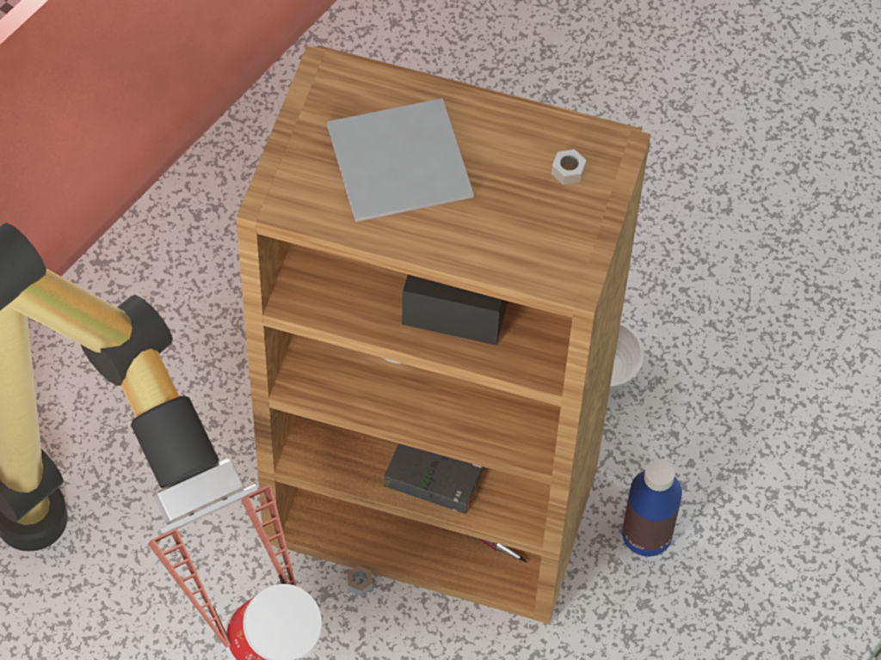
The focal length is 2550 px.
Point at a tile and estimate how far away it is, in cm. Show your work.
Position in the image: (399, 160)
Opposite edges: (341, 171), (458, 147)
Apparent size = sqrt((458 - 341)^2 + (171 - 147)^2) = 119 px
Real size: about 10.4 cm
Depth = focal length * real size / apparent size = 2550 * 10.4 / 119 = 222.9 cm
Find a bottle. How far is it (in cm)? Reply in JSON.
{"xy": [274, 625], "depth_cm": 222.5}
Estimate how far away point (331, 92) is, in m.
2.23
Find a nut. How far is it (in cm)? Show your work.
Position in the image: (571, 160)
Opposite edges: (563, 184), (574, 150)
Apparent size = sqrt((574 - 563)^2 + (184 - 150)^2) = 36 px
Real size: about 3.2 cm
Depth = focal length * real size / apparent size = 2550 * 3.2 / 36 = 226.7 cm
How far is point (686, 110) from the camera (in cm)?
300.5
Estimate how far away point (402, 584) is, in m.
2.68
